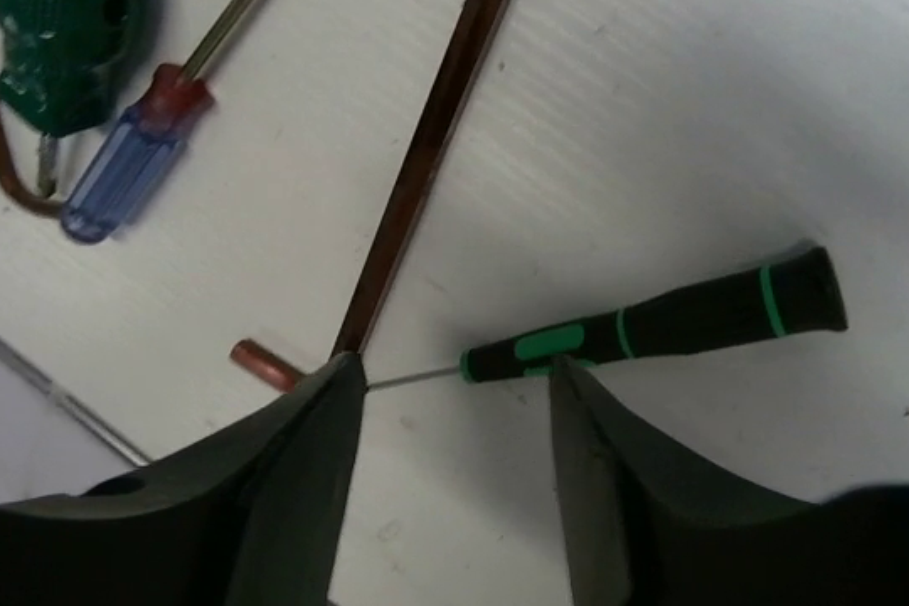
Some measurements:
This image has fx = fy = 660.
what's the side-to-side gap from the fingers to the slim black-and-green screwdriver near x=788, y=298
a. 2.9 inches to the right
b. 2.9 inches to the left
a
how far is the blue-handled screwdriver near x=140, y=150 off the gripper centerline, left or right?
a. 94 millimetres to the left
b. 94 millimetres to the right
a
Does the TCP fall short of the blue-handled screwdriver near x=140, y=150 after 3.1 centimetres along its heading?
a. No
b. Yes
b
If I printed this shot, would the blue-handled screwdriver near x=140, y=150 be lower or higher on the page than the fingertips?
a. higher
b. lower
a
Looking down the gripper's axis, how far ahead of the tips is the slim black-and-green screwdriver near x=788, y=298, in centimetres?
0.9 centimetres
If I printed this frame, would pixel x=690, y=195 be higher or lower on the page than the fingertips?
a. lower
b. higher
b
